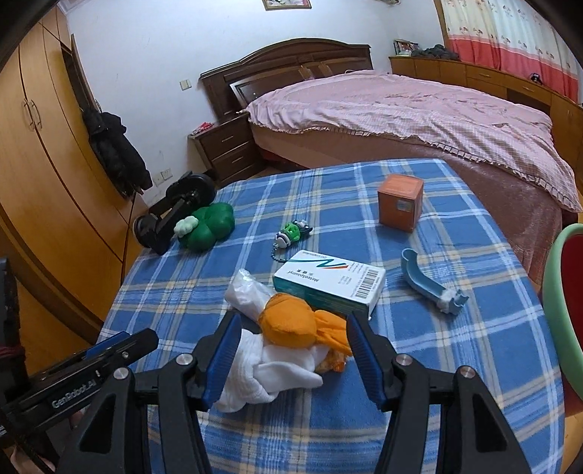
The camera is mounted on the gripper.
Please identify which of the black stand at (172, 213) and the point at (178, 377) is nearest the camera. Going with the point at (178, 377).
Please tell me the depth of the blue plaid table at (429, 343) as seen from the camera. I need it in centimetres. The depth is 14.2cm.
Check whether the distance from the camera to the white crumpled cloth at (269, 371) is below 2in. no
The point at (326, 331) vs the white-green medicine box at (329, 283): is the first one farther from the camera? no
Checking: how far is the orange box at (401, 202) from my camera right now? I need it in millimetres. Approximately 220mm.
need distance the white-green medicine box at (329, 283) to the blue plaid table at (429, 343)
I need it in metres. About 0.097m, straight-line.
